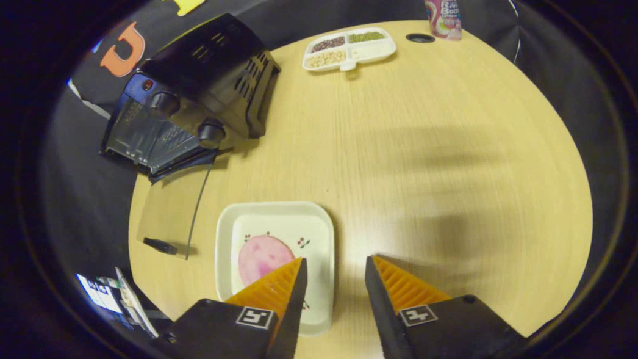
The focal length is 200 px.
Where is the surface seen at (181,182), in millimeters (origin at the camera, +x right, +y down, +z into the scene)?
(-279, 5, 325)

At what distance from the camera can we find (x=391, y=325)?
0.058 meters

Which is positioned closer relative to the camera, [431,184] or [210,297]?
[431,184]

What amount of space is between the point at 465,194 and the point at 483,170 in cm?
3.4

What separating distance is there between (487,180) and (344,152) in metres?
0.146

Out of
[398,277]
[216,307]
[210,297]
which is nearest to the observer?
[216,307]

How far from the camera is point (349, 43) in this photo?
267 mm

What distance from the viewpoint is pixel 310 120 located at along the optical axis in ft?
0.777

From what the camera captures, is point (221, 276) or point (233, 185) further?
point (233, 185)

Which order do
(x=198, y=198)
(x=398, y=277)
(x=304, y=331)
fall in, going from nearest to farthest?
(x=398, y=277) → (x=304, y=331) → (x=198, y=198)

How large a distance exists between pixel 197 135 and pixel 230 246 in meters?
0.160

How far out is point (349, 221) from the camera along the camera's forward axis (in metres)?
0.170

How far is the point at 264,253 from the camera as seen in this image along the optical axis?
0.592 feet

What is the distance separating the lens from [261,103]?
0.296 meters

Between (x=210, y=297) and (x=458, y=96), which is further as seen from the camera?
(x=210, y=297)

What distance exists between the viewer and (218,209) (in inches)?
9.84

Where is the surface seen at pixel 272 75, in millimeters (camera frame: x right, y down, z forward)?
(-97, -237, 334)

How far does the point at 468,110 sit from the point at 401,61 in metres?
0.133

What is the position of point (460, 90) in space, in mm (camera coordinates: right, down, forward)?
(170, -127, 168)

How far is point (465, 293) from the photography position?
101 millimetres

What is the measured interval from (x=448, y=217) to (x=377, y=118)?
0.447ft

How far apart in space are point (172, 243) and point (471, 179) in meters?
0.468

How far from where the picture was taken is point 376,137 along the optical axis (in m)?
0.190
